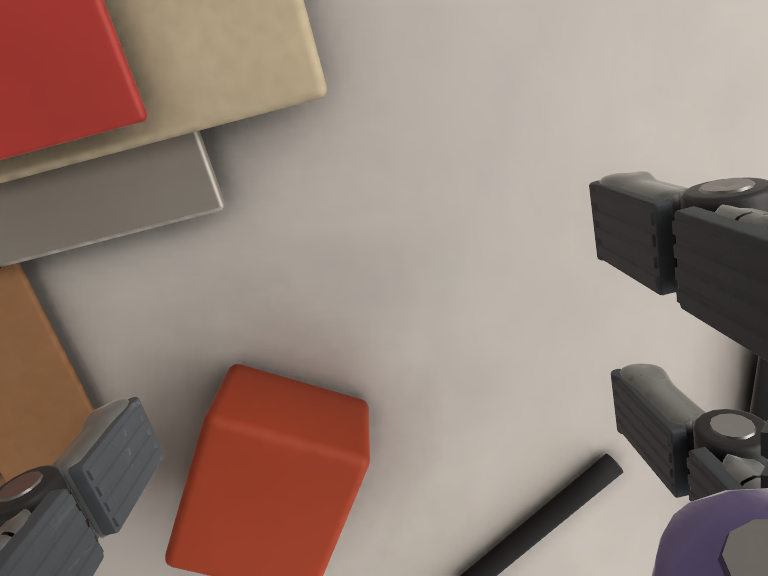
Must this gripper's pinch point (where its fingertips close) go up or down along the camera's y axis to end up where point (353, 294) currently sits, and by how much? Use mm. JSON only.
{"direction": "up", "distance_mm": 21}

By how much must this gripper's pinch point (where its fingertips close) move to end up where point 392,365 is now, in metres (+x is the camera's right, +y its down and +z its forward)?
(0.006, 0.009, 0.073)

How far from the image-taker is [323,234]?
0.649 feet

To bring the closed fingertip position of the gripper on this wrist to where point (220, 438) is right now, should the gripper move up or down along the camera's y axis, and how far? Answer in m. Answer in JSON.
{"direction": "down", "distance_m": 0.028}

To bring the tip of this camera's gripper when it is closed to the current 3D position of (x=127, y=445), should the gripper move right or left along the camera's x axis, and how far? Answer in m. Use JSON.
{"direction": "left", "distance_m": 0.062}

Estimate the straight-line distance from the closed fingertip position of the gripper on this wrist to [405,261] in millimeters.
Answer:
67

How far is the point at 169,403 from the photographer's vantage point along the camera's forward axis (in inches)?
8.65

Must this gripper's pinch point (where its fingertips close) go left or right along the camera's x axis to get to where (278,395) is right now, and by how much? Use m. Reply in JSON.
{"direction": "left", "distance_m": 0.037}

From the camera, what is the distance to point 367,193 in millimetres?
193

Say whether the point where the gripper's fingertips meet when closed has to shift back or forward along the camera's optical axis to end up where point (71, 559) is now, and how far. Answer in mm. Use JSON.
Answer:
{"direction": "back", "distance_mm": 38}

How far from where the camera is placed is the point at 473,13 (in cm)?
17.5

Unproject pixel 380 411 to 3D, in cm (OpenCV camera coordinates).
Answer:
(-0.2, 5.3, 22.5)

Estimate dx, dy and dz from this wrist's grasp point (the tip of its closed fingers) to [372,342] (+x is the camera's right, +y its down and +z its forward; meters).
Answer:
(-0.002, -0.001, 0.069)

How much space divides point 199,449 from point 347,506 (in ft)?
0.184

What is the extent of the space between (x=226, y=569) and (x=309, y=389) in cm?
7.2

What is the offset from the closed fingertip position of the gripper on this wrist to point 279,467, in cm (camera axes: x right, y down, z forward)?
(-3.3, 3.9, 3.7)

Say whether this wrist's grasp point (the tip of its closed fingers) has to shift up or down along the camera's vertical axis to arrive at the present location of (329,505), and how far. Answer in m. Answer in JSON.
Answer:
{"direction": "down", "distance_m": 0.055}

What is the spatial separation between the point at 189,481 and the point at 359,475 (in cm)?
6.0

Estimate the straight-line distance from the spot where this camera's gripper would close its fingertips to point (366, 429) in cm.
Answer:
6.4

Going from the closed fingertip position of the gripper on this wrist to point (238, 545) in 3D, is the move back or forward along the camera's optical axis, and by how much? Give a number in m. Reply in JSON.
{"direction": "forward", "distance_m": 0.048}
